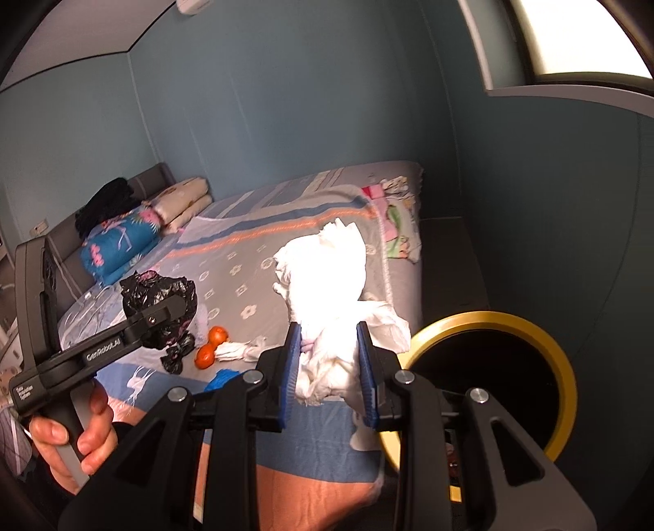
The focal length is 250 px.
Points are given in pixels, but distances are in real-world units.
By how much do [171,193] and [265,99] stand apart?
1.07 metres

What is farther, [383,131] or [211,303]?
[383,131]

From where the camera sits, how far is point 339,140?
1611 mm

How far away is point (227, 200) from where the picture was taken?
6.452ft

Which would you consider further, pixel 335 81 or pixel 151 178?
pixel 151 178

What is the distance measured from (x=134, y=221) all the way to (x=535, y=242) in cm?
207.8

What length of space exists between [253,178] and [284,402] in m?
2.15

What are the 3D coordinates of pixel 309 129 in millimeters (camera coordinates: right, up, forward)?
(-136, 970, 1617)

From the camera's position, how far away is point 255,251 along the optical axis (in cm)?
86.3

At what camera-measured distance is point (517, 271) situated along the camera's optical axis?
0.62 meters

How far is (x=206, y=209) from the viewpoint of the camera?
2.02 meters

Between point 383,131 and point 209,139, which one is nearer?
point 383,131

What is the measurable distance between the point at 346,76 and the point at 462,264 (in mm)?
1381

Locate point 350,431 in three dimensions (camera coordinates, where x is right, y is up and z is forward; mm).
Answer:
(33, -240, 303)

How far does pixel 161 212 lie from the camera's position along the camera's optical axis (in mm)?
1587

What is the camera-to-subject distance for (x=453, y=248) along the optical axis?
1375mm

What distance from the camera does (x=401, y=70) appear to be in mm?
1190

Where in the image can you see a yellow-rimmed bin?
(566, 364)
